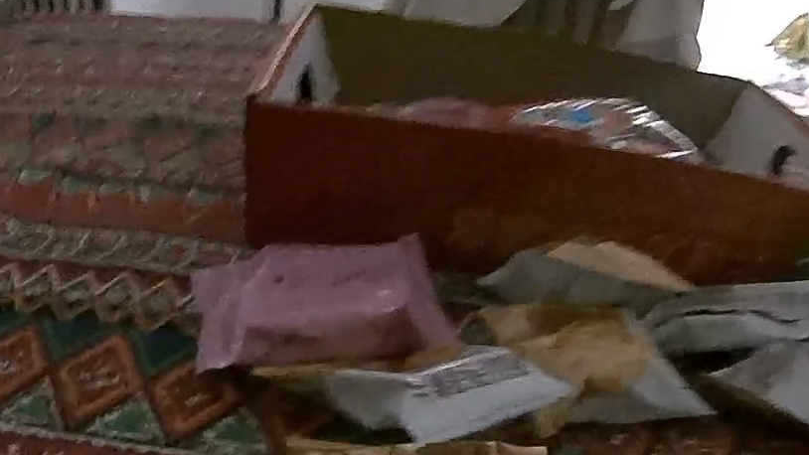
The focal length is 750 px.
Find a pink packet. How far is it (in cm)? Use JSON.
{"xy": [294, 303], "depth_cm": 25.6}
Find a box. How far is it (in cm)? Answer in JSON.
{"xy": [333, 173], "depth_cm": 30.1}
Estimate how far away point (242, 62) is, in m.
0.567
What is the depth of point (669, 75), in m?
0.494
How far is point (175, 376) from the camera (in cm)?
24.8
